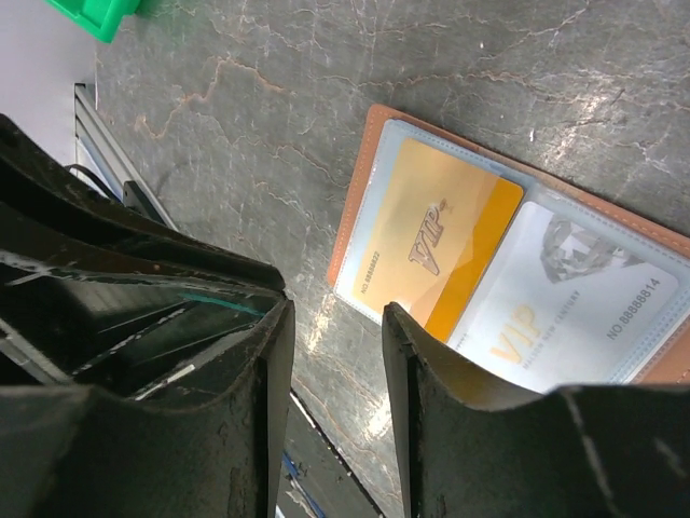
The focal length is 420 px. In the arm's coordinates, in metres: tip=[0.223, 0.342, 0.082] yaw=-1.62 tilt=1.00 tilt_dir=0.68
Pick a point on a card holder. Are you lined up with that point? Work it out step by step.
Card holder: pixel (658, 356)
Going straight down, the gripper lands at: (432, 279)
Error right in the picture: about 0.085 m
Error up in the picture: about -0.011 m
Picture right, in the arm's axes = (cos(yaw), sin(yaw)) = (cos(-1.62), sin(-1.62)) = (-0.049, -0.999)
Picture up, in the arm's axes = (-sin(yaw), cos(yaw)) = (0.999, -0.049)
Move = error right * picture right + error up * picture up = 0.085 * (-0.049, -0.999) + (-0.011) * (0.999, -0.049) = (-0.015, -0.084) m
Target = tip + move = (0.223, 0.342) + (-0.015, -0.084) = (0.208, 0.258) m
Length of the move = sqrt((-0.015)^2 + (-0.084)^2) = 0.085 m
Lined up (within 0.02 m)? 0.085 >= 0.02, so no
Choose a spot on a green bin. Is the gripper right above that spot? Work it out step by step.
Green bin: pixel (99, 24)
Going straight down, the gripper lands at: (432, 279)
Error right in the picture: about -0.325 m
Error up in the picture: about 0.174 m
Picture right, in the arm's axes = (cos(yaw), sin(yaw)) = (cos(-1.62), sin(-1.62)) = (-0.049, -0.999)
Picture up, in the arm's axes = (-sin(yaw), cos(yaw)) = (0.999, -0.049)
Move = error right * picture right + error up * picture up = -0.325 * (-0.049, -0.999) + 0.174 * (0.999, -0.049) = (0.190, 0.316) m
Target = tip + move = (0.223, 0.342) + (0.190, 0.316) = (0.413, 0.658) m
Length of the move = sqrt(0.190^2 + 0.316^2) = 0.369 m
Lined up (within 0.02 m)? 0.369 >= 0.02, so no
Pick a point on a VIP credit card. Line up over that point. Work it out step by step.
VIP credit card: pixel (564, 304)
Going straight down, the gripper lands at: (432, 279)
Error right in the picture: about 0.056 m
Error up in the picture: about 0.001 m
Picture right, in the arm's axes = (cos(yaw), sin(yaw)) = (cos(-1.62), sin(-1.62)) = (-0.049, -0.999)
Picture up, in the arm's axes = (-sin(yaw), cos(yaw)) = (0.999, -0.049)
Move = error right * picture right + error up * picture up = 0.056 * (-0.049, -0.999) + 0.001 * (0.999, -0.049) = (-0.002, -0.056) m
Target = tip + move = (0.223, 0.342) + (-0.002, -0.056) = (0.221, 0.286) m
Length of the move = sqrt((-0.002)^2 + (-0.056)^2) = 0.056 m
Lined up before moving (within 0.02 m)? 0.056 >= 0.02, so no
